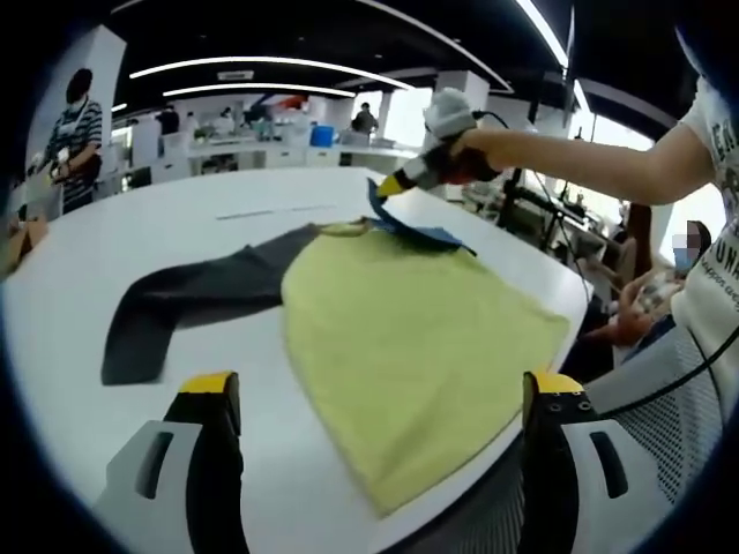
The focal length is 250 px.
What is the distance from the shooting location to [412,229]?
45.0 centimetres

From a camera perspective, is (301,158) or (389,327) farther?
(301,158)

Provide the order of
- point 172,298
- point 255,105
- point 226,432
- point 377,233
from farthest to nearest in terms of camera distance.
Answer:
point 255,105 → point 377,233 → point 172,298 → point 226,432

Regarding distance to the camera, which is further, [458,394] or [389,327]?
[389,327]

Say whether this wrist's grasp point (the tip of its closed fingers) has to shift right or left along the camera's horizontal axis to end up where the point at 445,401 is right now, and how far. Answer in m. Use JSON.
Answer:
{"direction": "right", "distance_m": 0.059}

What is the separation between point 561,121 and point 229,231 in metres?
4.947

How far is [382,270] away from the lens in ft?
1.161

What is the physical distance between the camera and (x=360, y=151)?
2.546m

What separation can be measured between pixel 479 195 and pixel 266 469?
11.427ft

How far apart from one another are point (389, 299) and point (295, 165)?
2.340 m

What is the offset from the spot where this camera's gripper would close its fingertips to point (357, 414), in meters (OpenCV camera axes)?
(-0.015, 0.058, 0.041)

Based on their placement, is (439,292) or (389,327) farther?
(439,292)

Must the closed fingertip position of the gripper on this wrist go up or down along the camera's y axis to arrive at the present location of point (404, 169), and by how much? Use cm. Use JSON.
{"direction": "up", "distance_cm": 19.1}

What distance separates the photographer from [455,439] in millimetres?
154

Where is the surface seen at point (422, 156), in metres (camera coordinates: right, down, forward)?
(0.056, -0.156, 0.298)

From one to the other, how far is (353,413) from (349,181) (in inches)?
32.18

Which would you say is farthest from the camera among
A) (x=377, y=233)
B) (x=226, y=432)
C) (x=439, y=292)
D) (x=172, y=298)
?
(x=377, y=233)

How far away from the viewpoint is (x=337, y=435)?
14.8 cm

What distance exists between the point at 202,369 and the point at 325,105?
659.8 cm

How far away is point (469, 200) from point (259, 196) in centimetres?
319.7

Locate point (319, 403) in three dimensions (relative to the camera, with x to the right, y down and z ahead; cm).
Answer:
(-4.7, 10.2, 16.9)

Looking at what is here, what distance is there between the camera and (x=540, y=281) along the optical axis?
0.427 m

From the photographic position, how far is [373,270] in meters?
0.349

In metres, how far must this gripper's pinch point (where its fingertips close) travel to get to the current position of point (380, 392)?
0.078

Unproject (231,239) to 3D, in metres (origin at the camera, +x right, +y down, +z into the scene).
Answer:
(-0.257, -0.059, 0.368)

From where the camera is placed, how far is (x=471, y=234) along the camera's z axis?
1.894 ft

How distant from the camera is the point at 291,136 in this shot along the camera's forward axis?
211.4 centimetres
